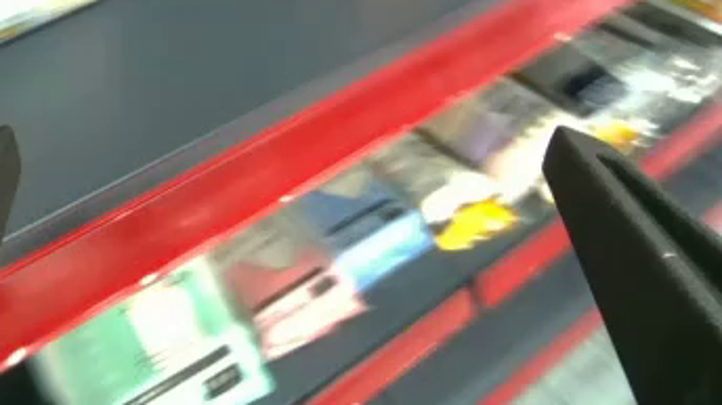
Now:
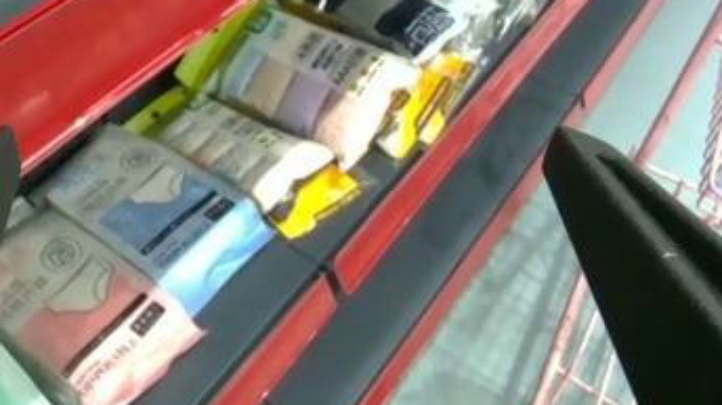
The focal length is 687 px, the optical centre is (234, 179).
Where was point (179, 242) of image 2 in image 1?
[356, 233]
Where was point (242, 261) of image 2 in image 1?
[402, 259]
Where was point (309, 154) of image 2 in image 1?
[475, 183]
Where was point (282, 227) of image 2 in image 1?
[438, 239]
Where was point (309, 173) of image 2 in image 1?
[473, 200]
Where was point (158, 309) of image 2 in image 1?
[331, 281]
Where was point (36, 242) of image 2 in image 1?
hidden
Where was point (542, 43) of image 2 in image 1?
[712, 124]
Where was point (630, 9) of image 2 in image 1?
out of view
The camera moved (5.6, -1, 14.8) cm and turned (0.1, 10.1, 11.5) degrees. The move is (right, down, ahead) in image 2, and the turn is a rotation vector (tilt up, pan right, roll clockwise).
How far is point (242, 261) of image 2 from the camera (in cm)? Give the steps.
Same point in image 1: (402, 259)
Lens distortion: small
Corrected for the turn = (402, 259) rotated by (-0.1, -10.1, -11.5) degrees = (291, 236)
Disparity in x = 291 - 242 = 49 px
Pixels from centre = 291 - 234 = 57 px
Depth = (focal length * move right - pixels from centre * move ahead) / disparity = (687 * 5.6 - 57 * 14.8) / 49 = (3847.2 - 843.6) / 49 = 3003.6 / 49 = 61.3 cm
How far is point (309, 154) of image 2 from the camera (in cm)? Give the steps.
Same point in image 1: (475, 183)
Lens distortion: small
Corrected for the turn = (475, 183) rotated by (-0.1, -10.1, -11.5) degrees = (343, 150)
Disparity in x = 343 - 309 = 34 px
Pixels from centre = 343 - 234 = 109 px
Depth = (focal length * move right - pixels from centre * move ahead) / disparity = (687 * 5.6 - 109 * 14.8) / 34 = (3847.2 - 1613.2) / 34 = 2234 / 34 = 65.7 cm
